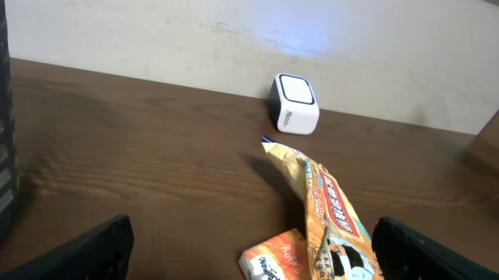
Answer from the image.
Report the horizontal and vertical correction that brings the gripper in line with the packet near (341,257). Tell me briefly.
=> You'd go 3.1 inches to the right and 4.6 inches down.
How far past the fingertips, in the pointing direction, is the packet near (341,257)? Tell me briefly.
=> Roughly 3.2 inches.
